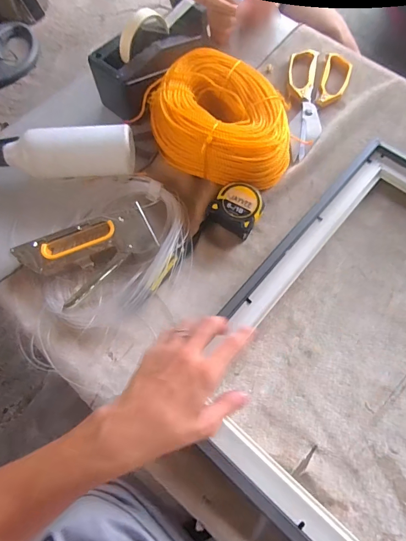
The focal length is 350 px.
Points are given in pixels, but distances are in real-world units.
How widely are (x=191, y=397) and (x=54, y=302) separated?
254 mm

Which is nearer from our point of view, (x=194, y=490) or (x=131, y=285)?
(x=194, y=490)

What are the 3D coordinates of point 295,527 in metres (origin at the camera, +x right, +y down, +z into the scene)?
(0.090, 0.252, 0.348)

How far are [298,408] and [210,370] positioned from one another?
0.167 meters

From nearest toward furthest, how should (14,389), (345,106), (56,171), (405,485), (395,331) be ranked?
(405,485)
(395,331)
(56,171)
(345,106)
(14,389)

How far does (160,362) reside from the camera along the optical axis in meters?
0.307

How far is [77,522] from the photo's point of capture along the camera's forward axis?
1.185ft

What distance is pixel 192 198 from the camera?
51.6cm

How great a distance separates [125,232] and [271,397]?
27.7 cm

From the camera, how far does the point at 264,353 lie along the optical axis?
0.432 meters

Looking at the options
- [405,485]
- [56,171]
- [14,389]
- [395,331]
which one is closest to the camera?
[405,485]

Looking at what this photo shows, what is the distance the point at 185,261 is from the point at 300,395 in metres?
0.220

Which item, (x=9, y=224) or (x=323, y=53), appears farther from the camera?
(x=323, y=53)

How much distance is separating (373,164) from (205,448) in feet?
1.463

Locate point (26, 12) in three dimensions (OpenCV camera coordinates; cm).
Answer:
(-91.5, -133.7, 179.3)

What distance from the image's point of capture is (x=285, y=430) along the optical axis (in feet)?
1.306

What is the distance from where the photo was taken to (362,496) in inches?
14.63

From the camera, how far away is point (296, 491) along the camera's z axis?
1.192 ft

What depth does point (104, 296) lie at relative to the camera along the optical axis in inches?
18.18

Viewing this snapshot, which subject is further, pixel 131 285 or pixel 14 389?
pixel 14 389

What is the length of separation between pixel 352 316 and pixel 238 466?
8.92 inches

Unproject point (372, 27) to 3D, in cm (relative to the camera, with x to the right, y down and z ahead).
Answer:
(86.1, -123.7, 174.0)

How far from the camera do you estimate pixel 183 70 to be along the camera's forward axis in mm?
506
